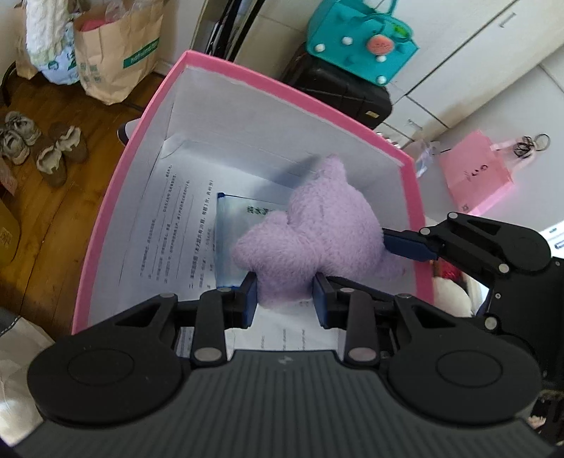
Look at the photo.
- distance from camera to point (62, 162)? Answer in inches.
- approx. 26.4 in
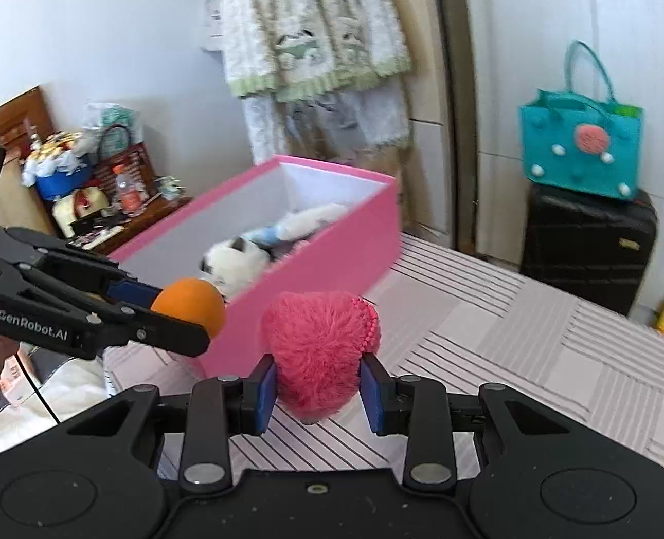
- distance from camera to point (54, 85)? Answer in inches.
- approx. 38.9 in
